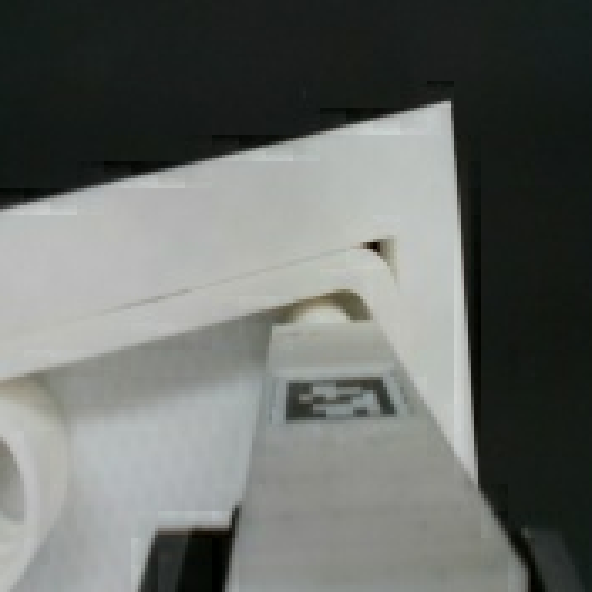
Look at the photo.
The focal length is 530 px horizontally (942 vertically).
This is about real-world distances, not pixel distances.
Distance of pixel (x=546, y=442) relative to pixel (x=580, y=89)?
Straight line: 2.9 in.
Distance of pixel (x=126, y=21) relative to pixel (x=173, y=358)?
Straight line: 2.6 in.
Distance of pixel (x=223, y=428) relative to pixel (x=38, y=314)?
Straight line: 2.4 in.
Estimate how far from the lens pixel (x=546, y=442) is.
It's roughly 7.7 in from the lens.
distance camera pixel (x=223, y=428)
Depth: 7.4 in.
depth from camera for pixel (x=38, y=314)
It's about 6.2 in away.
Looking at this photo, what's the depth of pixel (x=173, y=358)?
The depth is 7.3 in.
